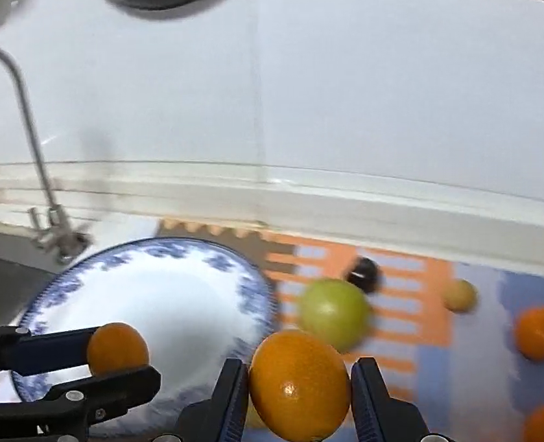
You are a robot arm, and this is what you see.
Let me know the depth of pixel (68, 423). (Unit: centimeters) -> Looks like 11.1 centimeters.
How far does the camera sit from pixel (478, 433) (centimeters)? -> 19.0 centimeters from the camera.
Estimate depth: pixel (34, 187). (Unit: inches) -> The depth is 20.3 inches.
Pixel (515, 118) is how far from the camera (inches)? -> The camera is 11.4 inches from pixel (515, 118).
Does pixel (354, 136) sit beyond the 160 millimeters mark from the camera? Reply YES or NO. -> YES
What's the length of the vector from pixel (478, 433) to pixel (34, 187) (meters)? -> 0.601 meters
